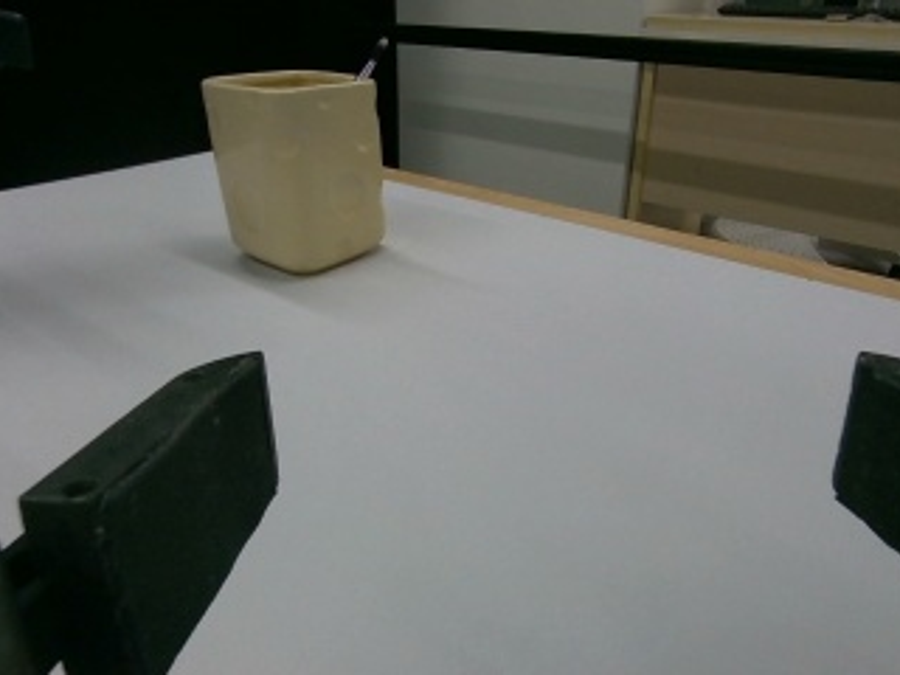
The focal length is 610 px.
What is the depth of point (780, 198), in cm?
137.2
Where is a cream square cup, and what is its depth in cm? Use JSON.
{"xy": [291, 119], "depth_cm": 33.1}
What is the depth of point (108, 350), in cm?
29.8
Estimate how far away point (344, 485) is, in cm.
22.0
